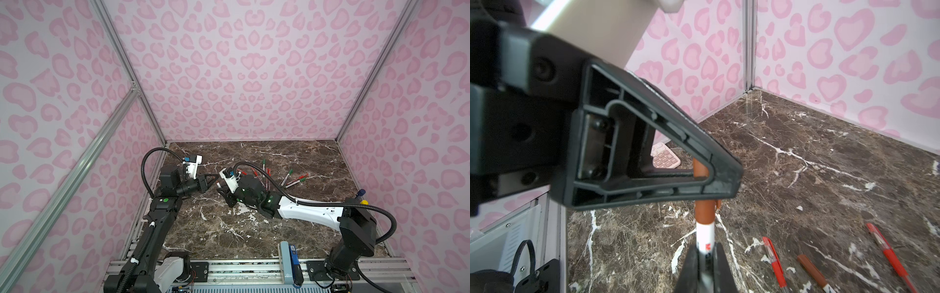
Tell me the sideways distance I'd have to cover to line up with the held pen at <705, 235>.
Right: 2 millimeters

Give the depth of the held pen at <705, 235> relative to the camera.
85 millimeters

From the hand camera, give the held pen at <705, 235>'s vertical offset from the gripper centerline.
Up: 11 millimeters

